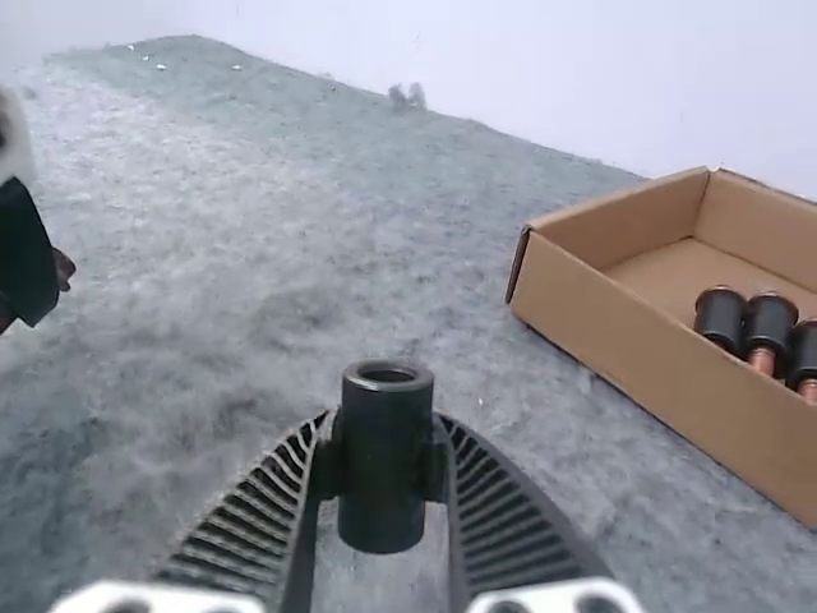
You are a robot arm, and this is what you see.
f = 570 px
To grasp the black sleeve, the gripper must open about two centimetres.
